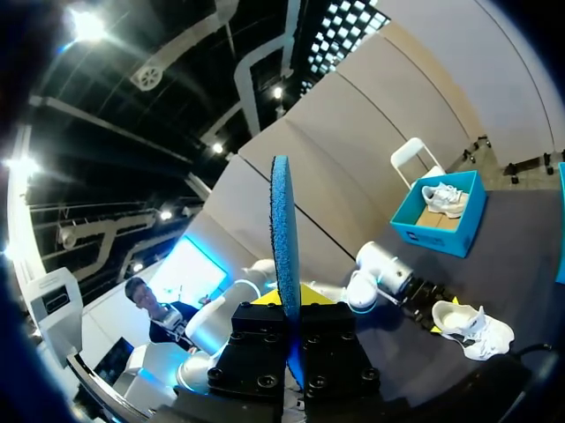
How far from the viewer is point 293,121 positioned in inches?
70.98

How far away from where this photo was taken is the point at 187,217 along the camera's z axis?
5.850m

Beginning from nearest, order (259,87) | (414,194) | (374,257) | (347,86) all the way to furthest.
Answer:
(374,257), (414,194), (347,86), (259,87)

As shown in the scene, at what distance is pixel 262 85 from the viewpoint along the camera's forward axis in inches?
179.36

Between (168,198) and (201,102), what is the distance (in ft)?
11.464

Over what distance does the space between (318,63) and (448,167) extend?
175.06 inches

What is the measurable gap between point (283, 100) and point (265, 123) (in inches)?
39.51

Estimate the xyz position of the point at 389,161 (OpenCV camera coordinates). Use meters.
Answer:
(1.066, -0.619, 1.829)

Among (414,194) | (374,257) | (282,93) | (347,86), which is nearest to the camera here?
(374,257)

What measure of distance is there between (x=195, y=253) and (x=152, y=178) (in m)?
4.341

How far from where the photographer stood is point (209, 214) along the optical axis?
1.921 m

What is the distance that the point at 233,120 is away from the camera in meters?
5.002

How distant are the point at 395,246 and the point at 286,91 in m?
5.796

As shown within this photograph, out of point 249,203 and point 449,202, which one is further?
point 249,203

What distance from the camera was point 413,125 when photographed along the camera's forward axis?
160.1cm

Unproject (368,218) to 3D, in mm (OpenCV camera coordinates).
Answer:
(818, 24, 1948)

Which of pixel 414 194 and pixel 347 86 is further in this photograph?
pixel 347 86

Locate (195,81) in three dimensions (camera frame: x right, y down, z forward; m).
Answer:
(-2.337, -3.199, 3.049)

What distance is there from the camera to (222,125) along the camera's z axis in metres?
4.896

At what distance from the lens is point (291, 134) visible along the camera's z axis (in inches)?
70.53

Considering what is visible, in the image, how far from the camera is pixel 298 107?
1747mm

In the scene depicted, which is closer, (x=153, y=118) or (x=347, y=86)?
(x=347, y=86)

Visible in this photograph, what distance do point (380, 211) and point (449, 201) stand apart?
4.998ft
